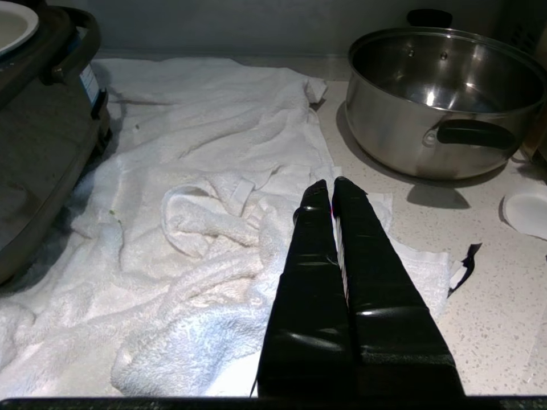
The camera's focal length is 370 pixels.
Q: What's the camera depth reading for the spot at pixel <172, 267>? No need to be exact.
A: 373 mm
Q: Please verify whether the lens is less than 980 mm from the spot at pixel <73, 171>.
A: yep
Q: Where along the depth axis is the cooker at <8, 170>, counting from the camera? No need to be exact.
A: 329 mm
